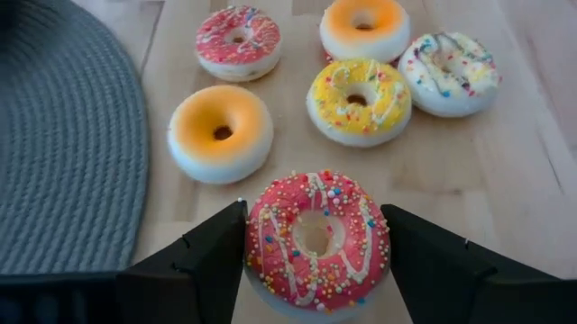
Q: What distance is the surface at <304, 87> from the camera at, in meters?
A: 0.160 m
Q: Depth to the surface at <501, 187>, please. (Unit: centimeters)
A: 13.1 cm
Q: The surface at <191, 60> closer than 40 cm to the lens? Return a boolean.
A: true
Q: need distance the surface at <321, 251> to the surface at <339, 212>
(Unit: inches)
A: 0.5 in
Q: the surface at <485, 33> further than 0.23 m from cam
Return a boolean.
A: false
